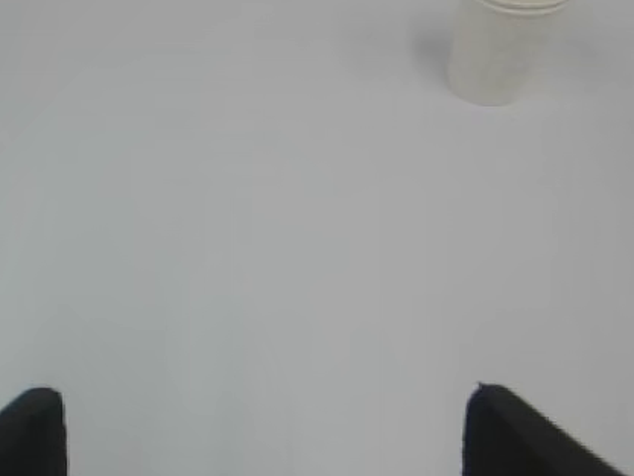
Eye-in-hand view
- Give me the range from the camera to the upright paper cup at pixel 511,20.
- The camera is 18.6 in from the upright paper cup at pixel 511,20.
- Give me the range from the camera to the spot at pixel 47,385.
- The camera is 14.7 in from the spot at pixel 47,385.
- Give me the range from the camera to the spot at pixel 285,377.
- The camera is 15.4 in from the spot at pixel 285,377.
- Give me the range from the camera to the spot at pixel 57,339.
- The camera is 15.3 in from the spot at pixel 57,339.
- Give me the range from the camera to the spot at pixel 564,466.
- The camera is 3.6 in from the spot at pixel 564,466.
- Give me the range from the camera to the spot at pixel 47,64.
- The camera is 20.7 in from the spot at pixel 47,64.
